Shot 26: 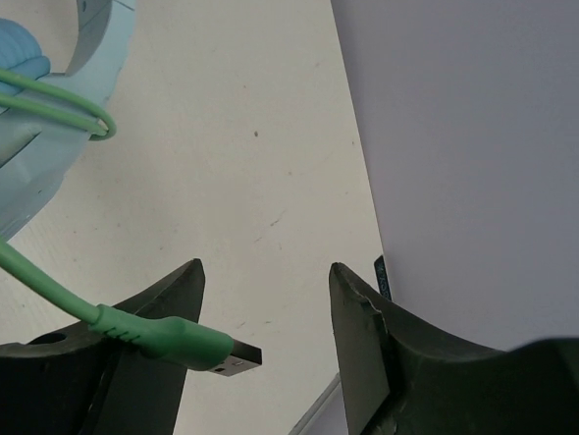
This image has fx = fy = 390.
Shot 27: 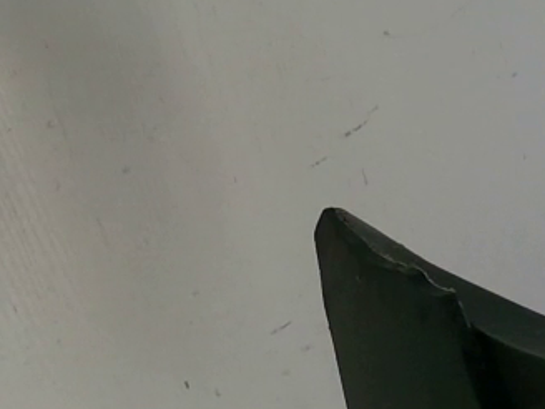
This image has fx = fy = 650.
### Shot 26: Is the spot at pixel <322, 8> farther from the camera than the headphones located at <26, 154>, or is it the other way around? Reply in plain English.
Of the spot at pixel <322, 8> and the headphones located at <26, 154>, the camera is farther from the spot at pixel <322, 8>.

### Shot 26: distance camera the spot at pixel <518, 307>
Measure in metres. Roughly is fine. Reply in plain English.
Seen from the camera, the spot at pixel <518, 307> lies at a depth of 0.58m.

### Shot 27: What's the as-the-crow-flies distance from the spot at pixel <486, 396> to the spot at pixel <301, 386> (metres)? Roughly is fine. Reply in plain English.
The spot at pixel <486, 396> and the spot at pixel <301, 386> sit about 0.35m from each other.

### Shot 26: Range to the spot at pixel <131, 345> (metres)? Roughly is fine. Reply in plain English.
The spot at pixel <131, 345> is at a depth of 0.08m.

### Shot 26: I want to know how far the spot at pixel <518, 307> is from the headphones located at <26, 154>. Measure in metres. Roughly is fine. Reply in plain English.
The 3D distance between the spot at pixel <518, 307> and the headphones located at <26, 154> comes to 0.65m.

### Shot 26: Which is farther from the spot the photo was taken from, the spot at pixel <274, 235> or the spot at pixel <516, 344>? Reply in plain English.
For the spot at pixel <274, 235> versus the spot at pixel <516, 344>, the deeper object is the spot at pixel <516, 344>.

